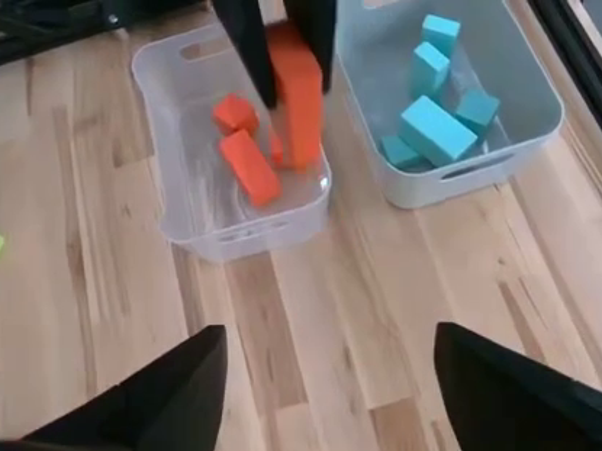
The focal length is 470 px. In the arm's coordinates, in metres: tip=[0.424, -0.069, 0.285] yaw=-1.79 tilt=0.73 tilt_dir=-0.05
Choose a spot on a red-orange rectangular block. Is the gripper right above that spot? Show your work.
Red-orange rectangular block: at (256, 174)
Where the gripper would land: (360, 410)
Offset right in the picture ≈ -0.081 m
Offset up in the picture ≈ 0.198 m
Picture right, in the arm's axes = (cos(yaw), sin(yaw)) = (cos(-1.79), sin(-1.79)) = (-0.217, -0.976)
Picture up, in the arm's axes = (-sin(yaw), cos(yaw)) = (0.976, -0.217)
Move = offset right × picture right + offset up × picture up = -0.081 × (-0.217, -0.976) + 0.198 × (0.976, -0.217) = (0.211, 0.036) m
Target = tip + move = (0.424, -0.069) + (0.211, 0.036) = (0.635, -0.033) m
Length of the move = √(0.211² + 0.036²) = 0.214 m
Lined up (within 0.02 m)? 0.214 ≥ 0.02, so no
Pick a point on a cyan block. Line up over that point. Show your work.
Cyan block: at (435, 135)
Where the gripper would land: (360, 410)
Offset right in the picture ≈ 0.075 m
Offset up in the picture ≈ 0.215 m
Picture right, in the arm's axes = (cos(yaw), sin(yaw)) = (cos(-1.79), sin(-1.79)) = (-0.217, -0.976)
Picture up, in the arm's axes = (-sin(yaw), cos(yaw)) = (0.976, -0.217)
Move = offset right × picture right + offset up × picture up = 0.075 × (-0.217, -0.976) + 0.215 × (0.976, -0.217) = (0.194, -0.120) m
Target = tip + move = (0.424, -0.069) + (0.194, -0.120) = (0.618, -0.189) m
Length of the move = √(0.194² + (-0.120)²) = 0.228 m
Lined up before moving (within 0.02 m)? 0.228 ≥ 0.02, so no
